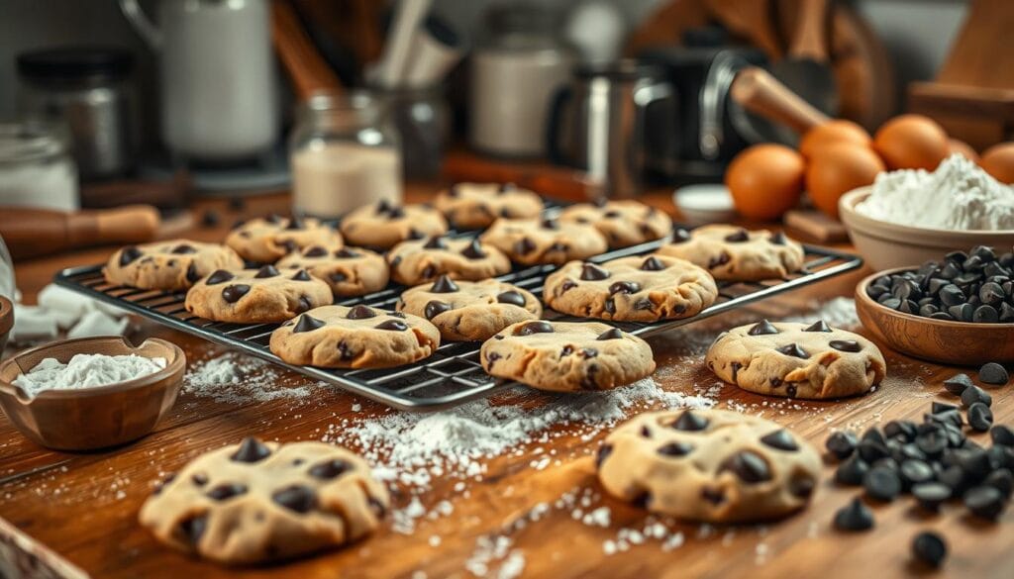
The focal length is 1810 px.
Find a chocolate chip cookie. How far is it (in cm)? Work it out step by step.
Pixel: (265, 501)
Endpoints: (140, 513), (385, 491)
Apparent span = sqrt((385 - 140)^2 + (513 - 491)^2) = 246 px
True span ≈ 9.4 cm
Depth = focal length * true span / apparent span = 1810 * 9.4 / 246 = 69.2 cm
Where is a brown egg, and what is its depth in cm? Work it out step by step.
Pixel: (840, 173)
Endpoints: (810, 195), (872, 149)
Apparent span = sqrt((872 - 810)^2 + (195 - 149)^2) = 77 px
True span ≈ 4.5 cm
Depth = focal length * true span / apparent span = 1810 * 4.5 / 77 = 105.8 cm
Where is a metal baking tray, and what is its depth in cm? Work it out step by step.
Pixel: (450, 361)
Endpoints: (59, 282), (857, 263)
Apparent span = sqrt((857 - 59)^2 + (282 - 263)^2) = 798 px
True span ≈ 37.2 cm
Depth = focal length * true span / apparent span = 1810 * 37.2 / 798 = 84.4 cm
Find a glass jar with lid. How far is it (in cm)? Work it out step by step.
Pixel: (343, 155)
Endpoints: (334, 216), (353, 91)
Apparent span = sqrt((353 - 334)^2 + (216 - 91)^2) = 126 px
True span ≈ 8.0 cm
Depth = focal length * true span / apparent span = 1810 * 8.0 / 126 = 114.9 cm
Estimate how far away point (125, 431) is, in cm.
76.1
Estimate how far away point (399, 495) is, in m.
0.73
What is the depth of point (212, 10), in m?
1.20
